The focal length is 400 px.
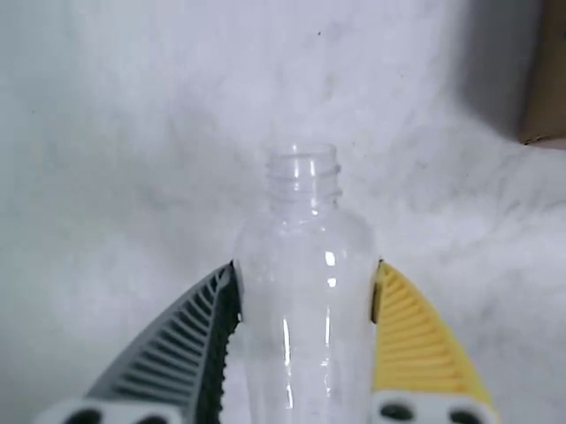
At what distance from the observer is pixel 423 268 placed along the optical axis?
0.185m

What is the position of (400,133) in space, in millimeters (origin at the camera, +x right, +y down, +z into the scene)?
(53, -36, 182)

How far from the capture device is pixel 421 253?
18.5 cm

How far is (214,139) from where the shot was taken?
0.184 meters

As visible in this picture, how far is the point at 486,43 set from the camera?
0.180 metres

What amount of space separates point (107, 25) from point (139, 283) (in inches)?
4.73

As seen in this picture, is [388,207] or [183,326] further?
[388,207]

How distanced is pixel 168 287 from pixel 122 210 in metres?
0.042

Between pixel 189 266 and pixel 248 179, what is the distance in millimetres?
49

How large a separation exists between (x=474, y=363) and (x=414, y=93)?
12.8cm

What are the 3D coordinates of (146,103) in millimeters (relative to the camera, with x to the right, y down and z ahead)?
(-63, -50, 184)

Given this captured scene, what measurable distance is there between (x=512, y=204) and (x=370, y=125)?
7.4cm

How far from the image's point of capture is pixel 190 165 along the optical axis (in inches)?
7.29

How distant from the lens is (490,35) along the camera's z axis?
180 millimetres

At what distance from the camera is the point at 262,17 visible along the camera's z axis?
0.594ft

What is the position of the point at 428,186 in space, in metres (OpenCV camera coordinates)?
(0.066, -0.012, 0.183)

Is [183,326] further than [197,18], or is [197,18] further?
[197,18]

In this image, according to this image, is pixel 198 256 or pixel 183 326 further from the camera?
pixel 198 256

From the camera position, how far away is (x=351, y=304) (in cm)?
12.4

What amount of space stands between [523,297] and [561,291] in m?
0.017

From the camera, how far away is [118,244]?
188 millimetres
